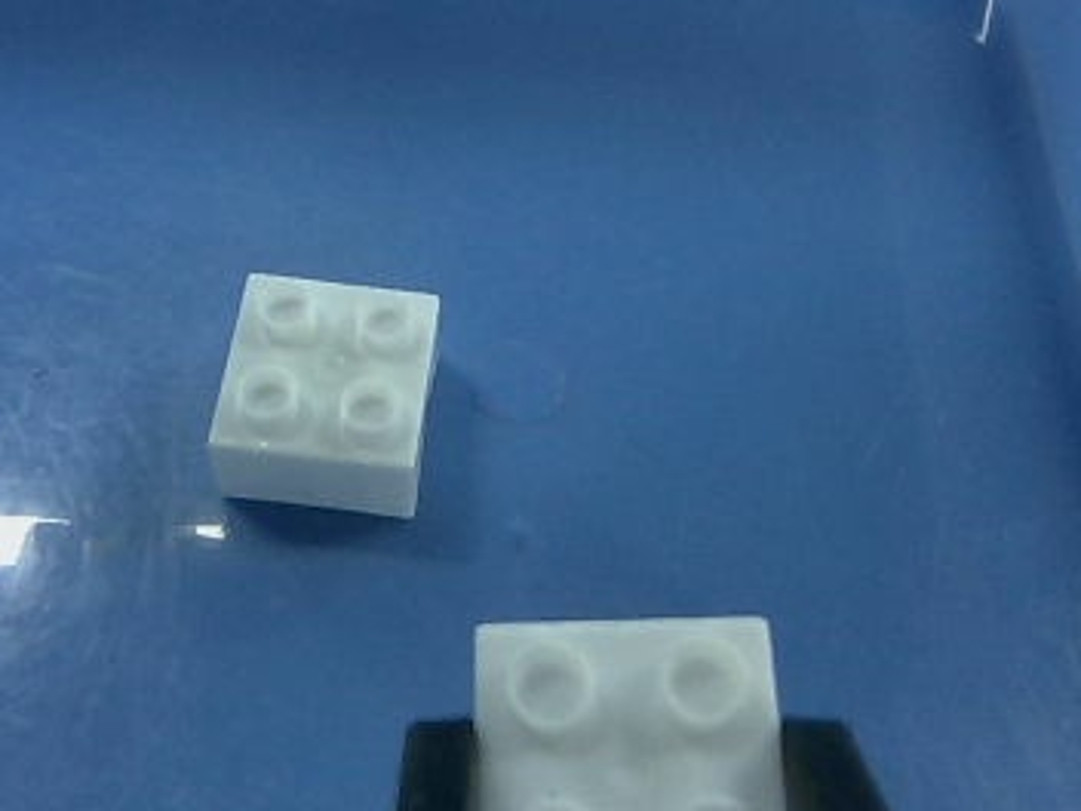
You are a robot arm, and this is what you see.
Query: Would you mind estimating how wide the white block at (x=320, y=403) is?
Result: My estimate is 3.2cm.
